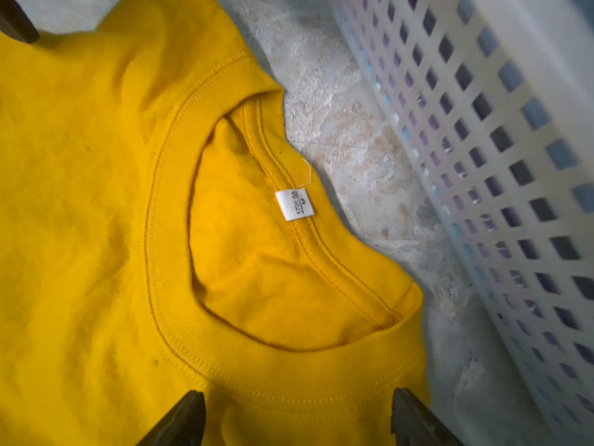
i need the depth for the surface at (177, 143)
Approx. 117mm.

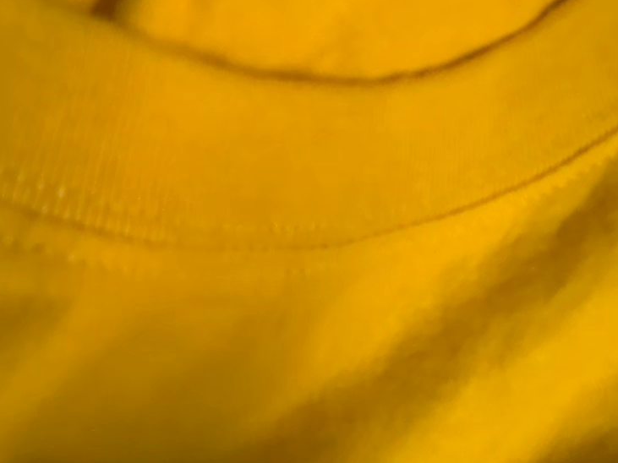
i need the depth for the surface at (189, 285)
Approx. 80mm.

